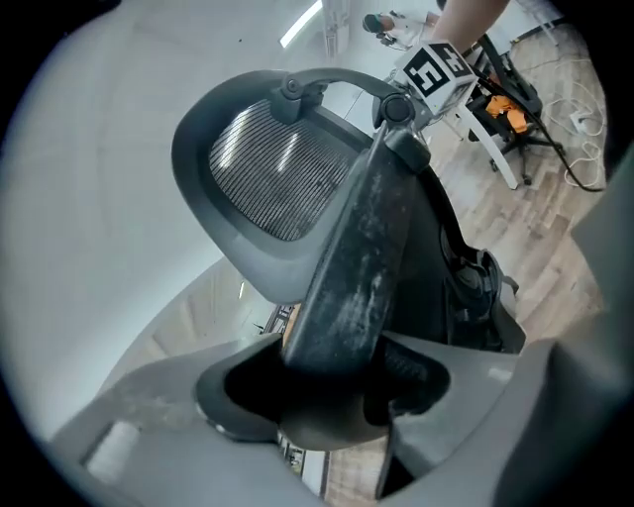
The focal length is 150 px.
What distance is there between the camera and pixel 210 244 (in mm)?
2232

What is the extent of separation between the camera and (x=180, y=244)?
1894 mm

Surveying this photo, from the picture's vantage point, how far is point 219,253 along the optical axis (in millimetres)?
2144

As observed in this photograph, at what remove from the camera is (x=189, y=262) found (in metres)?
1.76

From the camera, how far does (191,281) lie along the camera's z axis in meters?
1.57

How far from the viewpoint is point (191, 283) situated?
5.136ft

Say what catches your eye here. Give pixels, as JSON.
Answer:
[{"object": "ribbed mesh headrest", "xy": [265, 170]}]
